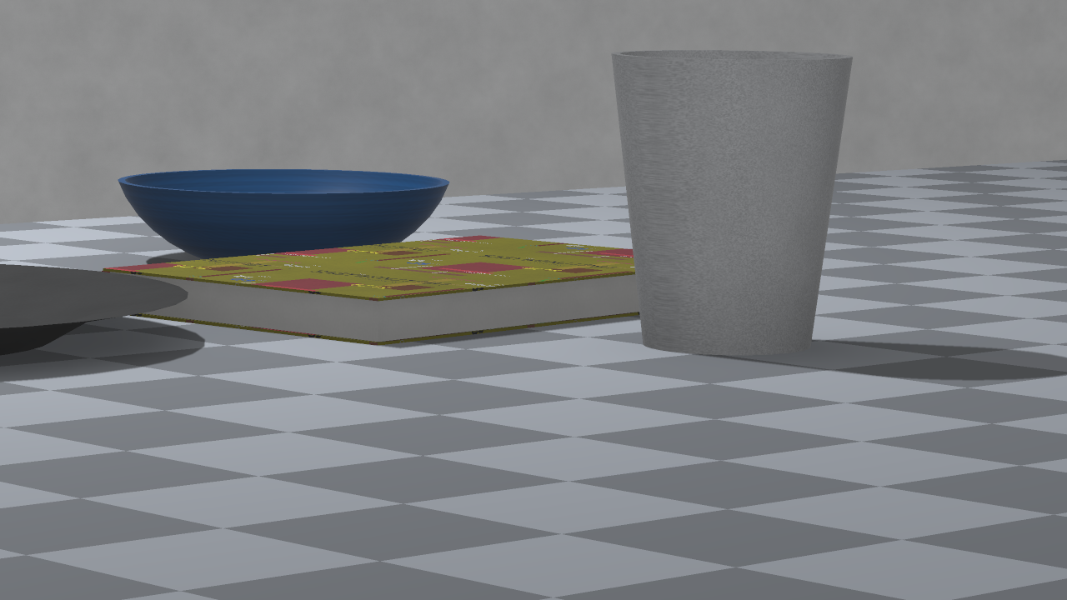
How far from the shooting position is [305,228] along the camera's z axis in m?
1.470

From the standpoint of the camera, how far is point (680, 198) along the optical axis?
3.997ft

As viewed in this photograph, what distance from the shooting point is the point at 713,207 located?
1215 mm

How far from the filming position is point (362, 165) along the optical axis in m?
4.180

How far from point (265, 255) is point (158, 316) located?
84mm

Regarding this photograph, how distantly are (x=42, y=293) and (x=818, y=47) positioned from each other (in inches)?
122.49

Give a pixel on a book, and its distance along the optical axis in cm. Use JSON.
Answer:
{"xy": [403, 288], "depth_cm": 127.1}

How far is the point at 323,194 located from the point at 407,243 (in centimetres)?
4.5

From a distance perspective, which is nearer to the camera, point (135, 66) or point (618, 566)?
point (618, 566)

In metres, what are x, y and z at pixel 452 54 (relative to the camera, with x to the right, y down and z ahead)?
(-0.094, -0.283, 4.202)

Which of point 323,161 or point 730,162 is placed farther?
point 323,161

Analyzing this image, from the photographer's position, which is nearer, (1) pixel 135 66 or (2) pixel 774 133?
(2) pixel 774 133

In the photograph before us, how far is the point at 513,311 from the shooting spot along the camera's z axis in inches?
50.94

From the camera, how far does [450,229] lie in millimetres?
1694

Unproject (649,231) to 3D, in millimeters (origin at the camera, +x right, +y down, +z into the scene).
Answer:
(39, -23, 1230)

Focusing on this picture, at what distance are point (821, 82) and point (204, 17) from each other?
9.622ft

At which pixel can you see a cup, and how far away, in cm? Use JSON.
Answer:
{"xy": [729, 192], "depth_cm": 121.3}

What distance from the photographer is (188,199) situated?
4.823 feet

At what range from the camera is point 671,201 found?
48.05 inches
